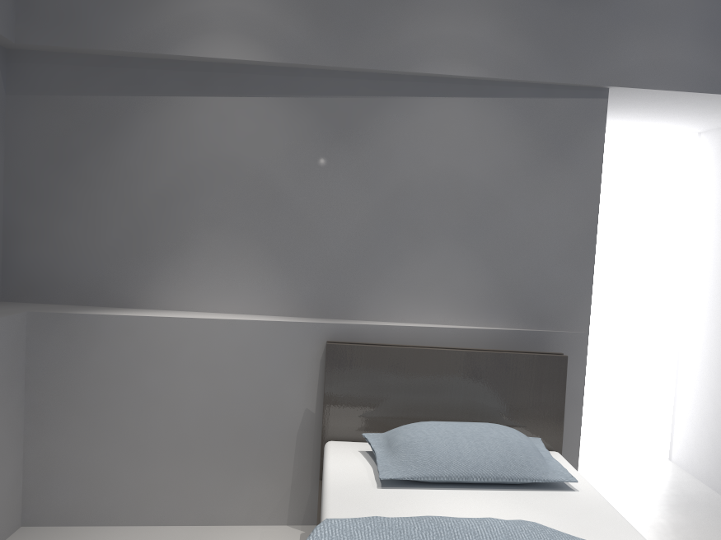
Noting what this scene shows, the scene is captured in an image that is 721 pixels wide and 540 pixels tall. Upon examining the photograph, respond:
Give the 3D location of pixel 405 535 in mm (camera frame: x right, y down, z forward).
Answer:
(123, 720, 1969)

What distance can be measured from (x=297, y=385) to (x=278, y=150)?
104 cm

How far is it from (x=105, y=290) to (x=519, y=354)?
1.83m

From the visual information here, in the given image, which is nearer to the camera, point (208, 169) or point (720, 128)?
point (208, 169)

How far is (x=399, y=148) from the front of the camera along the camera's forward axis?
325 centimetres

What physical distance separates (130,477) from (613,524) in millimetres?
1926

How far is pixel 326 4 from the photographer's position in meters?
3.13

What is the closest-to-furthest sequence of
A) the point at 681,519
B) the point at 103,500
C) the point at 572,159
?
the point at 103,500
the point at 572,159
the point at 681,519

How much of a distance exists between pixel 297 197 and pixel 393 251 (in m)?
0.49

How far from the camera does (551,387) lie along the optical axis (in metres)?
3.11

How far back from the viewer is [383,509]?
2.31 metres

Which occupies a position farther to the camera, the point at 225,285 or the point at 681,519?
the point at 681,519

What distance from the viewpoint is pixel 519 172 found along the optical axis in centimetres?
328

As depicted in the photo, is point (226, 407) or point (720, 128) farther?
point (720, 128)

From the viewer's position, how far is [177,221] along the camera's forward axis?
10.6ft

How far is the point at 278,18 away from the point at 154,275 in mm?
1236

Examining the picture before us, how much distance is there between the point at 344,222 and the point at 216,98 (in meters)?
0.78

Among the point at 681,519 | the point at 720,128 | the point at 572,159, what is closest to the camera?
the point at 572,159

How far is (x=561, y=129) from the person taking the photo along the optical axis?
3.27 m

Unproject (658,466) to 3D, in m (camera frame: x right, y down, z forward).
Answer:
(1.78, 1.18, 4.36)

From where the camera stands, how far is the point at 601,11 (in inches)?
127

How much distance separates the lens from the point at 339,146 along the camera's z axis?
10.6 feet

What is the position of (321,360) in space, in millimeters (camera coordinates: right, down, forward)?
(-168, 394, 3153)
